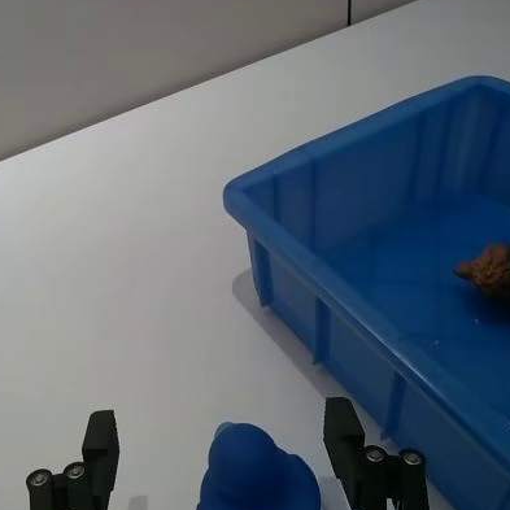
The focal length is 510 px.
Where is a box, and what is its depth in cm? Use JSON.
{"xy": [321, 206], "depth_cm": 26.7}
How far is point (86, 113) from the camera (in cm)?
46.4
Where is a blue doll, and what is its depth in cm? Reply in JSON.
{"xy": [255, 479], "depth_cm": 16.0}
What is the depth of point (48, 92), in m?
0.438
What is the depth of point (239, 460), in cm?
16.2
